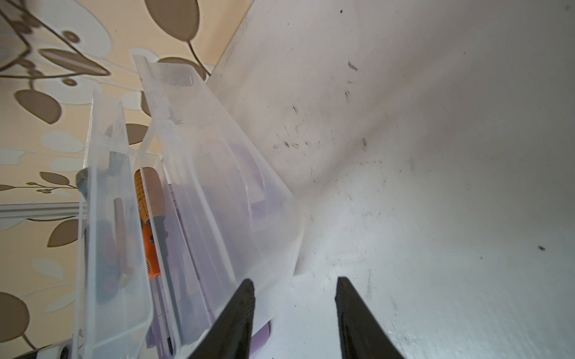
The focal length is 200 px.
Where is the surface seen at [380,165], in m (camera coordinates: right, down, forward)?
(0.068, -0.007, 0.159)

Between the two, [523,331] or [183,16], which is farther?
[183,16]

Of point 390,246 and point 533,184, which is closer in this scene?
point 533,184

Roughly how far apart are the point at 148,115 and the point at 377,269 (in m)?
0.535

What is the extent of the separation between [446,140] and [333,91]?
0.334 ft

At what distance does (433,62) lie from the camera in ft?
0.455

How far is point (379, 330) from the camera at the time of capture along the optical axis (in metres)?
0.064

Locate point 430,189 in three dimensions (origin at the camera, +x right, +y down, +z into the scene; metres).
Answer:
(0.092, 0.010, 0.136)

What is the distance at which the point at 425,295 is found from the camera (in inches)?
5.33

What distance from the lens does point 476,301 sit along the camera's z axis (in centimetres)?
11.9

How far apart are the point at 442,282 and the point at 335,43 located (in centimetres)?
20.1

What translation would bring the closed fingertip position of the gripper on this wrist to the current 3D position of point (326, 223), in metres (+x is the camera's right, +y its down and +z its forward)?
(0.031, -0.008, 0.095)

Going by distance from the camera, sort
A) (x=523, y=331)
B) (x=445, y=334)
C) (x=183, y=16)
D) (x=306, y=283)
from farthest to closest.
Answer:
(x=183, y=16) → (x=306, y=283) → (x=445, y=334) → (x=523, y=331)

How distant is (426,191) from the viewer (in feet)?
0.452

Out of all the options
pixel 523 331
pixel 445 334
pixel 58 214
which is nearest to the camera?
pixel 523 331

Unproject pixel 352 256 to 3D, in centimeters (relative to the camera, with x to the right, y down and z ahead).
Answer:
(4.9, 6.5, 17.1)

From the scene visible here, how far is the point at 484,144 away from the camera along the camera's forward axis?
12.0cm

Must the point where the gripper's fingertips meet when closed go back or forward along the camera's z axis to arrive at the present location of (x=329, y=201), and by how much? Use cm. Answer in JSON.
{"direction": "forward", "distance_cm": 9.4}

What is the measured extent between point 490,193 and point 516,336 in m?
0.072

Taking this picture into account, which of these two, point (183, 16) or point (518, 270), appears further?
point (183, 16)

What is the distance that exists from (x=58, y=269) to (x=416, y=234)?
97.3cm

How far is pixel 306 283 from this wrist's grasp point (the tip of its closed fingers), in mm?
121

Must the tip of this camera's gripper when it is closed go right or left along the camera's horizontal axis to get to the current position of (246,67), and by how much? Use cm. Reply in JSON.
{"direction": "left", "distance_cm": 7.0}

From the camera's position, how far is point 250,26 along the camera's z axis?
292 millimetres

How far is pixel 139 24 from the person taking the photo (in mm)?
305

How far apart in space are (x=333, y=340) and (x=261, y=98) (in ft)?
0.857

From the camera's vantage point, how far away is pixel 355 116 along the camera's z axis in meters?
0.175
